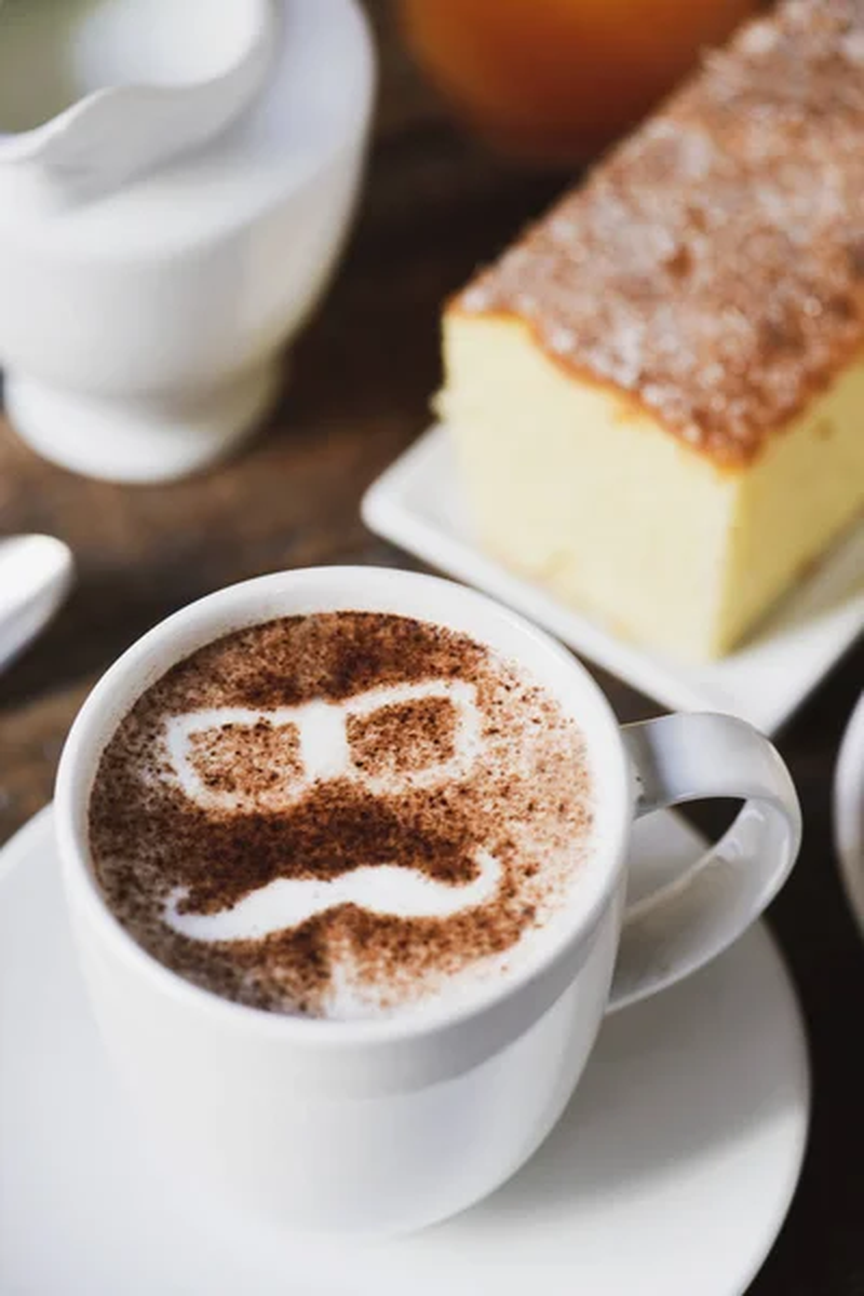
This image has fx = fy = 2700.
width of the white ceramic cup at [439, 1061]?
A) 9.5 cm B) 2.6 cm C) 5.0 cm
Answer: A
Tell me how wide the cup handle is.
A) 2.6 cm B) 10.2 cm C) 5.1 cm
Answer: A
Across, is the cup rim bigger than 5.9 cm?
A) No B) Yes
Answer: B
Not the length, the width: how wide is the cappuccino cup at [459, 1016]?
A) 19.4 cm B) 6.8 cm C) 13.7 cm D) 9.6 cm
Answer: D
